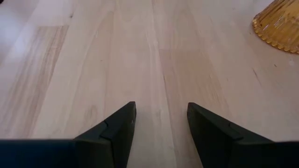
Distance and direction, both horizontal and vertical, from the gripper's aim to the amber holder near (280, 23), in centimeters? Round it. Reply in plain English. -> Centering the claw on the amber holder near (280, 23) means moving it 12 cm to the right and 6 cm up.
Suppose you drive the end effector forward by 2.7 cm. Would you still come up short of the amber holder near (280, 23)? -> Yes
